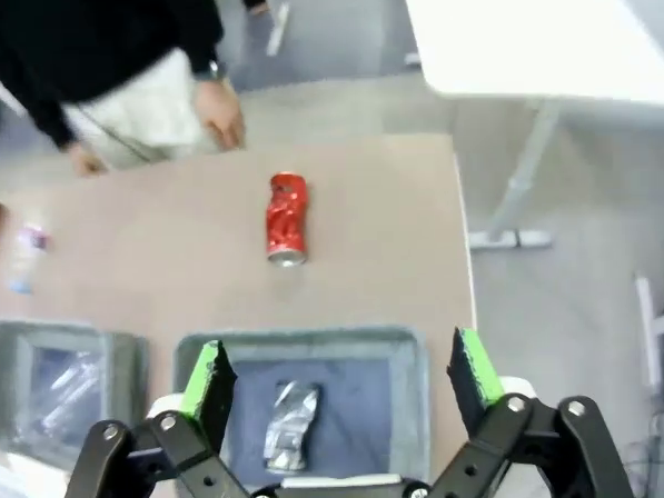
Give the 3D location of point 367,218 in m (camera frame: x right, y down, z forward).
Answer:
(0.050, -0.043, 0.570)

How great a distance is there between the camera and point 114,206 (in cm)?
66.3

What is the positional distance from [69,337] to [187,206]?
0.946ft

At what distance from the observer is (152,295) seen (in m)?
0.578

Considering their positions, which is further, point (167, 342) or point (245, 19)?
point (245, 19)

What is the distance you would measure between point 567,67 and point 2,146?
325.2 cm

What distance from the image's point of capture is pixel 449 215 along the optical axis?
1.812 ft

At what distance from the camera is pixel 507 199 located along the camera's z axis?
1106mm

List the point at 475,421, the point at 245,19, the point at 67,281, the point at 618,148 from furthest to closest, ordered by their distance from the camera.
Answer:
1. the point at 245,19
2. the point at 618,148
3. the point at 67,281
4. the point at 475,421

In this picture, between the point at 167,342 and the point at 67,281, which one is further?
the point at 67,281

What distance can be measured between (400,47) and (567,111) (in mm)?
875

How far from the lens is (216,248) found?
23.29 inches

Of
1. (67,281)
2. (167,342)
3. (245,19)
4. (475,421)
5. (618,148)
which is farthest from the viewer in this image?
(245,19)

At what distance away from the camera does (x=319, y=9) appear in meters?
2.112

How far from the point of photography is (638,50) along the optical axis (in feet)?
2.049

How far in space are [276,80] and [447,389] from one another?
182.1 centimetres

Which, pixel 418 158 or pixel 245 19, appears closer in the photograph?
pixel 418 158

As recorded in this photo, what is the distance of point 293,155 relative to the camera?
635mm

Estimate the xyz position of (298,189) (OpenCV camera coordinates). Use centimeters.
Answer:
(-4.6, -8.3, 55.9)

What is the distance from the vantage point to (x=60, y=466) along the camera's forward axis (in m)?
0.456

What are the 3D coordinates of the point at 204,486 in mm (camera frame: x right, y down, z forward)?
(-28, 53, 77)

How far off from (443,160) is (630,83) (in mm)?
459

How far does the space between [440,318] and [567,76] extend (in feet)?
1.711
